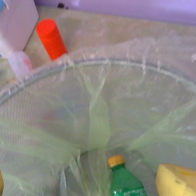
how far in front of the tool tip is the bin near 138,64, along the approach
(in centimetres)
around 9.2cm

How far must I translate sideways so my jaws align with the bin near 138,64? (in centimetres)
5.2cm to the right

Does the hand have to go higher or lower in its camera image to point at the bin near 138,64?
up

